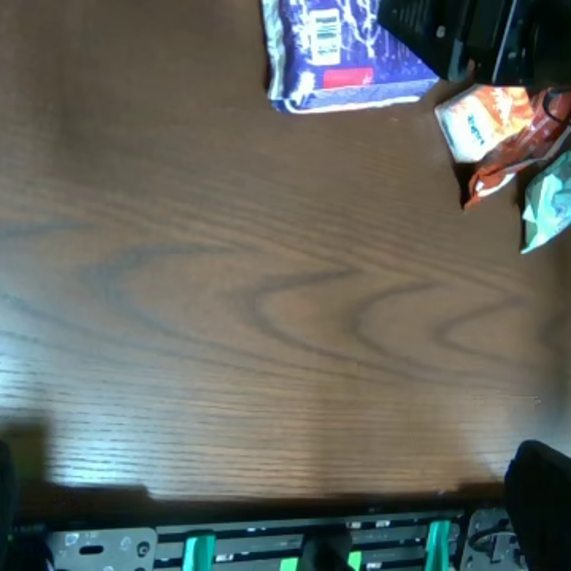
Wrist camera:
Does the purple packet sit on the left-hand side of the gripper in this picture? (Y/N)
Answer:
N
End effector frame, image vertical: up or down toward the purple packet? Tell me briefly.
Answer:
Up in the wrist-cam view.
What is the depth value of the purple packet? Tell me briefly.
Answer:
That's 34.7 centimetres.
